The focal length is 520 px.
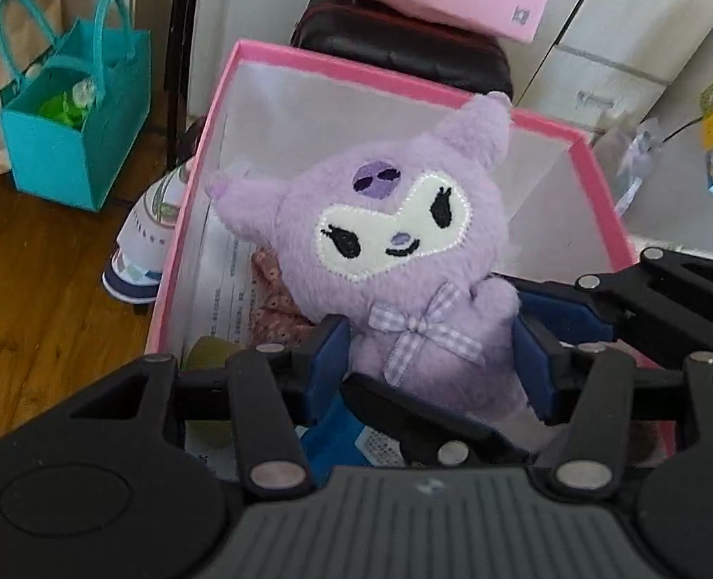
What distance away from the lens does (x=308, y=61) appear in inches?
9.37

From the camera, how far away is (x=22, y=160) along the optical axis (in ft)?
2.33

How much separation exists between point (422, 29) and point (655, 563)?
0.81m

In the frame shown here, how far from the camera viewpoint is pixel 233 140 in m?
0.28

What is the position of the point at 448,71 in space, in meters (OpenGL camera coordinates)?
(0.134, 0.325, -0.724)

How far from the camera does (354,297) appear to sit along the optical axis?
0.483 ft

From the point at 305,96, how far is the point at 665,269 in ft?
0.63

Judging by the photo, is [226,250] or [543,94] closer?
[226,250]

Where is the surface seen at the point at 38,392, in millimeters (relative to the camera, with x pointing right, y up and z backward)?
(-573, -205, -802)

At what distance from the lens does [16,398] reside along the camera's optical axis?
782mm

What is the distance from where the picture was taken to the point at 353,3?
730 millimetres

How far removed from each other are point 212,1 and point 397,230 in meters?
0.88

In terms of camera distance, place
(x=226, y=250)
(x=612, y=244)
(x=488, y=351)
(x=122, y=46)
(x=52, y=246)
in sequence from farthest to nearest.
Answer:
1. (x=52, y=246)
2. (x=122, y=46)
3. (x=226, y=250)
4. (x=612, y=244)
5. (x=488, y=351)

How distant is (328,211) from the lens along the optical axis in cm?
15.3

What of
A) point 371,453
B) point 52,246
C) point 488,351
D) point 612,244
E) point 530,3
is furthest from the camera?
point 52,246

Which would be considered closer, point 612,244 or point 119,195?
point 612,244

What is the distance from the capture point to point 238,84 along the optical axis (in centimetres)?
24.4

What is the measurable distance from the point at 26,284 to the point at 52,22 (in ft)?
1.65

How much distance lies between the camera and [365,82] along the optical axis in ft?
0.82

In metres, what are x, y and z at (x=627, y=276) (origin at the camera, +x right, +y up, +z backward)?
(0.086, 0.002, -0.152)

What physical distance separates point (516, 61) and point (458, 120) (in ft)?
3.05

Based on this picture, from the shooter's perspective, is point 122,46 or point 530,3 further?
point 122,46
